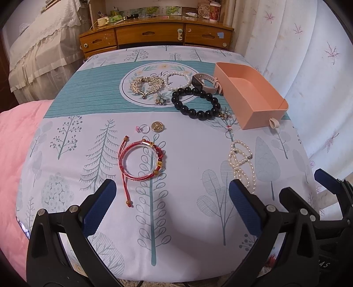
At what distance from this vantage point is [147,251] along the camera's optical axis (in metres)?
0.122

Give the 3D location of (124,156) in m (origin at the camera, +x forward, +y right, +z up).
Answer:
(0.191, -0.072, -0.026)

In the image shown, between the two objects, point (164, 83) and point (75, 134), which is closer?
point (75, 134)

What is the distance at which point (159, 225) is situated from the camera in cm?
14.3

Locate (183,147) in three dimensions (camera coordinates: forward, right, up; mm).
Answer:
(205, 14, -13)

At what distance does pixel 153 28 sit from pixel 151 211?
1013 millimetres

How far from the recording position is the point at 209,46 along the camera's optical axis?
79.7cm

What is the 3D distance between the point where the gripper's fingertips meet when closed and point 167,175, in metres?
0.053

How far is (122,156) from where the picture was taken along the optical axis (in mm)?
188

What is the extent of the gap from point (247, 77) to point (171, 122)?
0.275 m

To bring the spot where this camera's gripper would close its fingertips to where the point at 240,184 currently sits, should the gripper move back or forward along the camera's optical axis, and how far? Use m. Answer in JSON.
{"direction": "back", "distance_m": 0.034}

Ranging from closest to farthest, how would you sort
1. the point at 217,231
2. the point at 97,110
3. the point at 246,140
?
the point at 217,231 → the point at 246,140 → the point at 97,110

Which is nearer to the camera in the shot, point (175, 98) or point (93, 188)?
point (93, 188)

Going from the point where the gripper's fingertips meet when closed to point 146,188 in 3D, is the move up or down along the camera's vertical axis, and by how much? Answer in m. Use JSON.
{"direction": "down", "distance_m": 0.031}

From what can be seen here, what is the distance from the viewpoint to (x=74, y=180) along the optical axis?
166 mm

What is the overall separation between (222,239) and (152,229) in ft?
0.300

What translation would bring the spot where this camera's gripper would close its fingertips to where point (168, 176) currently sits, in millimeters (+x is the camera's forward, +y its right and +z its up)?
(49, -6, -17)

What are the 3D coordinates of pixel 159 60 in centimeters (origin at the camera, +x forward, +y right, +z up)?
(36.7, -4.2, 24.0)

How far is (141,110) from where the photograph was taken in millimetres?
245

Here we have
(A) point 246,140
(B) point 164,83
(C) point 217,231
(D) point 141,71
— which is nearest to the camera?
(C) point 217,231

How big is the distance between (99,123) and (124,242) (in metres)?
0.205

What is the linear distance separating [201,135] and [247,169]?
92mm

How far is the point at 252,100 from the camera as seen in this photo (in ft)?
0.896

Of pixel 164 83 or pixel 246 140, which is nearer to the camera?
pixel 246 140

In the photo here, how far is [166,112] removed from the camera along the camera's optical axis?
244mm

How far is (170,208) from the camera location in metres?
0.156

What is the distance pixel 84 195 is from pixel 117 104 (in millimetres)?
185
